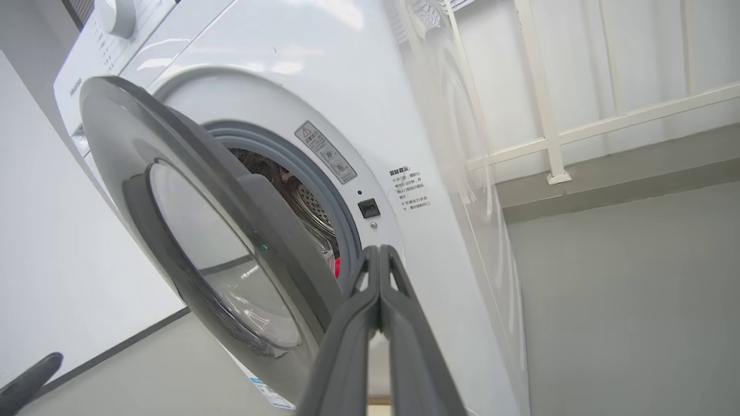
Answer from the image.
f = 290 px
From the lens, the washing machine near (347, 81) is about 25.2 centimetres away.
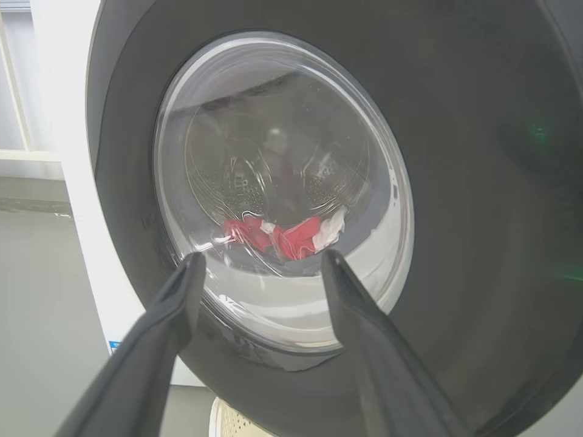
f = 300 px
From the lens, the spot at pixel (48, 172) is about 105.0 centimetres away.
